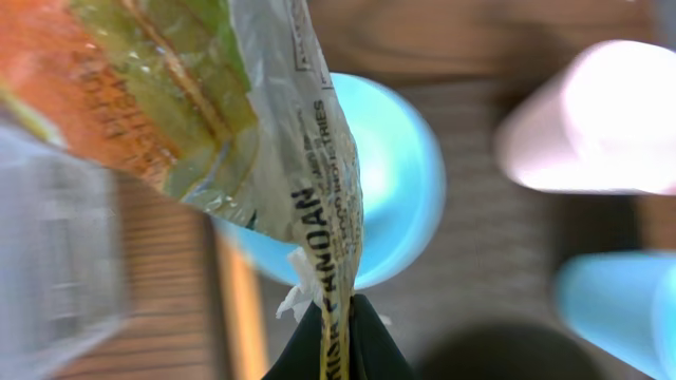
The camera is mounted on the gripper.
Looking at this photo, is the surface at x=548, y=39 farther from the camera than the surface at x=160, y=274? Reply YES or NO.
YES
Please report the distance between the lens and the surface at x=549, y=308. Reply in plain English.
The surface at x=549, y=308 lies at roughly 23.9 cm from the camera.
Could you estimate how far the surface at x=222, y=305 is from the camera? Reply in plain English.
From where the picture was taken, the surface at x=222, y=305 is about 21.9 cm away.
